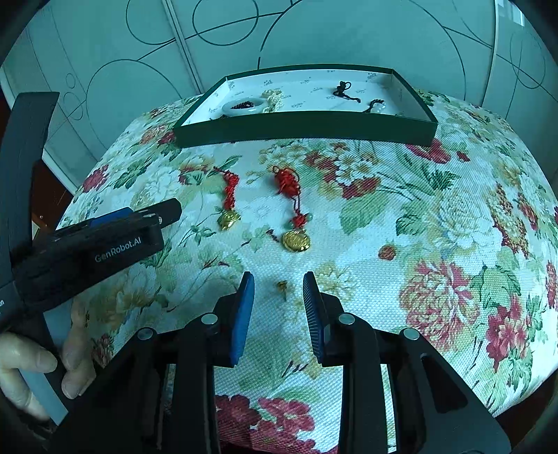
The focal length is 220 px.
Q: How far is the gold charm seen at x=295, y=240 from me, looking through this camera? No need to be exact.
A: Depth: 155 millimeters.
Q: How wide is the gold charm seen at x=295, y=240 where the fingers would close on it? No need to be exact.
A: About 21 millimeters.
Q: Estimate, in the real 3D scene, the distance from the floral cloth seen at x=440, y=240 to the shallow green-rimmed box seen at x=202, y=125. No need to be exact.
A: I get 278 millimeters.
